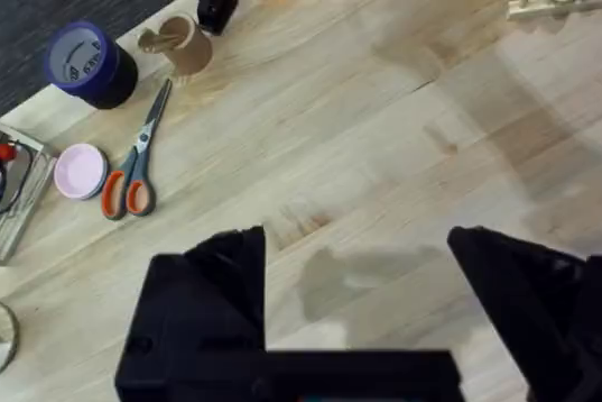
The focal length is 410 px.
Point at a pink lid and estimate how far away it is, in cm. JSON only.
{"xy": [81, 172], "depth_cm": 57.8}
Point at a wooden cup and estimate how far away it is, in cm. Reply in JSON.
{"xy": [179, 46], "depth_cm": 51.9}
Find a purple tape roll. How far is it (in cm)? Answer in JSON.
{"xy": [90, 61], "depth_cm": 56.2}
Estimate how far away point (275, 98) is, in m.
0.535
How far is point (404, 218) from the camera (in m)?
0.465
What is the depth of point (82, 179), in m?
0.575
